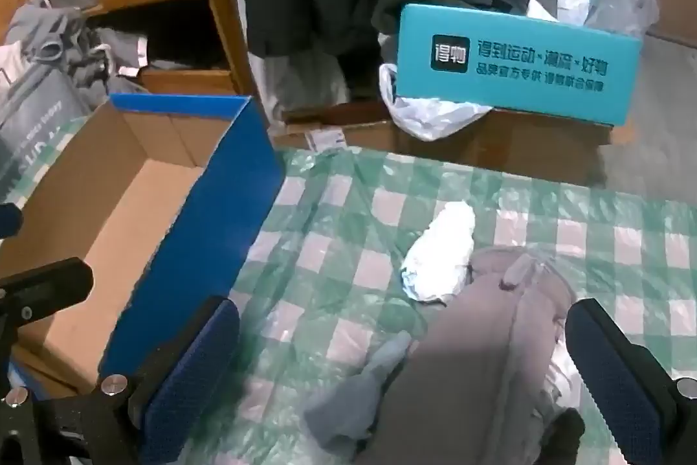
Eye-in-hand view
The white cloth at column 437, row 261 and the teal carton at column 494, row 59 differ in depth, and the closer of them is the white cloth.
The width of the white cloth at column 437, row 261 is five centimetres.
